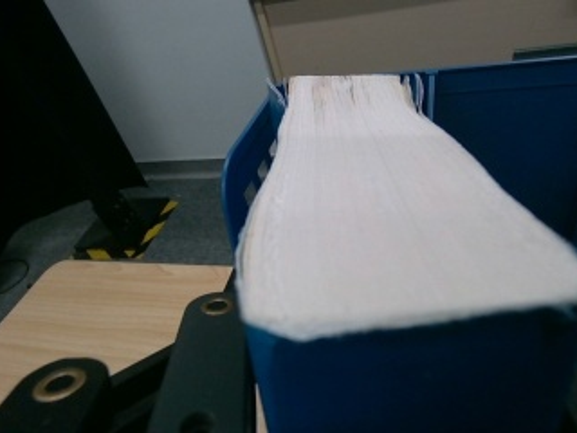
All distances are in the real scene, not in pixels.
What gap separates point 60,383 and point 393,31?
4.413ft

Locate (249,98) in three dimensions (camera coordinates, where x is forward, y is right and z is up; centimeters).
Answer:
(148.1, -14.2, 44.2)

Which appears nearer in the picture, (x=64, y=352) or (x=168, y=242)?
(x=64, y=352)

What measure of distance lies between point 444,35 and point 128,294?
3.802 ft

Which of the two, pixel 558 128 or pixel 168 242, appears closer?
pixel 558 128

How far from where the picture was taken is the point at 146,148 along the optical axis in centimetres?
177.5

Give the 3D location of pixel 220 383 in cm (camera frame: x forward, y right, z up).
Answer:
(6.2, -1.0, -2.6)

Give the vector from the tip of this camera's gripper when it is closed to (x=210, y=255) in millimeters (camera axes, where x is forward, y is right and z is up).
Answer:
(1296, -291, -130)

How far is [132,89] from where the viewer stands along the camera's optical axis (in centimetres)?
156.7

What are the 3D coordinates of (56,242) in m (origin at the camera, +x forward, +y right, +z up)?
(1.708, -0.962, -0.109)

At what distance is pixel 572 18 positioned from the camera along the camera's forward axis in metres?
1.047

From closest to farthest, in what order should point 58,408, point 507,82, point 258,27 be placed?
point 58,408 → point 507,82 → point 258,27

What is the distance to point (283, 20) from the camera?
1.277m

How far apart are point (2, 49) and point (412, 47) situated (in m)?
1.203

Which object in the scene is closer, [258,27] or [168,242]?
[258,27]

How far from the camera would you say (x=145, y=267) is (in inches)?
21.71

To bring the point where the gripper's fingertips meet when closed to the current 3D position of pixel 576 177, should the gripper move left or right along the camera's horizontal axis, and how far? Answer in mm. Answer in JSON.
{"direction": "right", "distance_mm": 139}

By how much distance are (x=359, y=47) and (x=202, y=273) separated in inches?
40.98

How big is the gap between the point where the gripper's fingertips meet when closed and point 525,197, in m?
0.163

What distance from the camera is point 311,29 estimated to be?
1274 mm

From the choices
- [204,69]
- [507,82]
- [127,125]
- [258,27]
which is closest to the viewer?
[507,82]

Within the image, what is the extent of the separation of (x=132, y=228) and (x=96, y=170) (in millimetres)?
262

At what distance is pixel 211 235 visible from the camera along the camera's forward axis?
58.53 inches

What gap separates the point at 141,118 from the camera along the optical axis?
166.1cm

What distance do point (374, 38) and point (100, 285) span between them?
3.604ft

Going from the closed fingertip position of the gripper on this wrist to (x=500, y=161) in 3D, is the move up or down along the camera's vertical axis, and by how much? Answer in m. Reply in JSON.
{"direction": "up", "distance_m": 0.037}

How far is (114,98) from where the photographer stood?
1.617 meters
